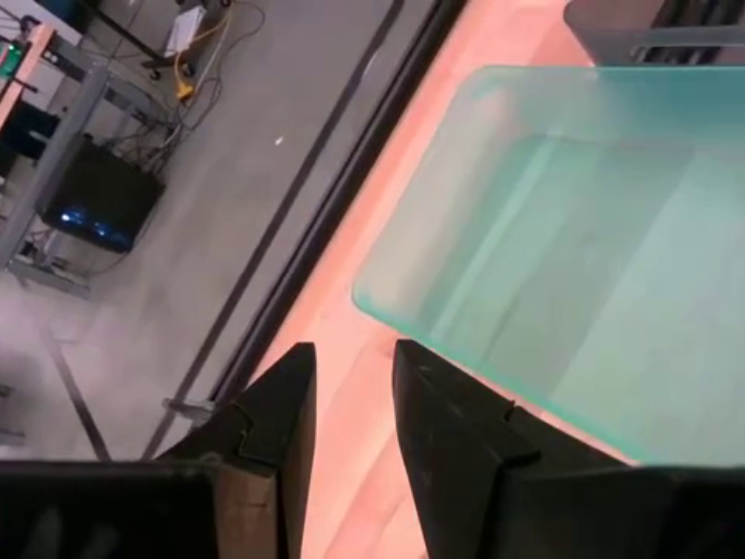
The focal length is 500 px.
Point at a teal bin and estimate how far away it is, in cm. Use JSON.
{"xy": [579, 263], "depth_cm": 31.3}
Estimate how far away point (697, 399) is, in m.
0.250
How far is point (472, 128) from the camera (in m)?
0.361
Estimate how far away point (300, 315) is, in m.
0.469
